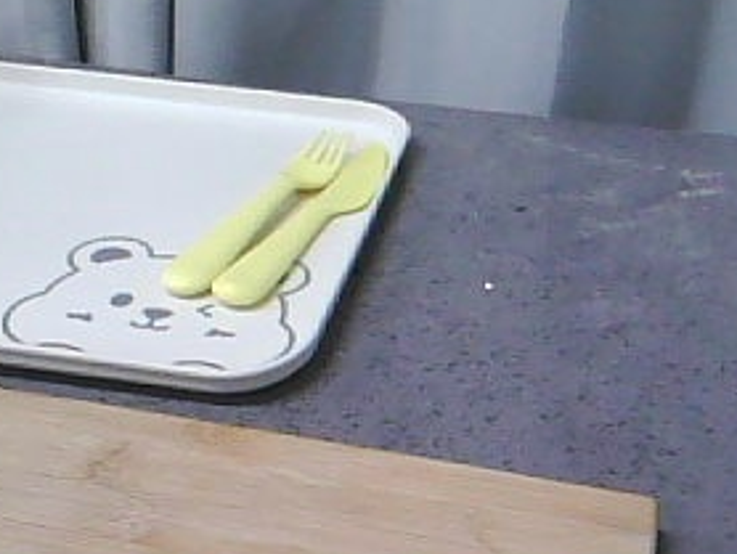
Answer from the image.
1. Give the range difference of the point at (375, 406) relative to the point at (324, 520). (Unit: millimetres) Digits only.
80
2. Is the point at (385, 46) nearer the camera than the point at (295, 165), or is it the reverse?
point at (295, 165)
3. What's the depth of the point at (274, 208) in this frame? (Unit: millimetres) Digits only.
585
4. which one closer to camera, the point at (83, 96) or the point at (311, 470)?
point at (311, 470)
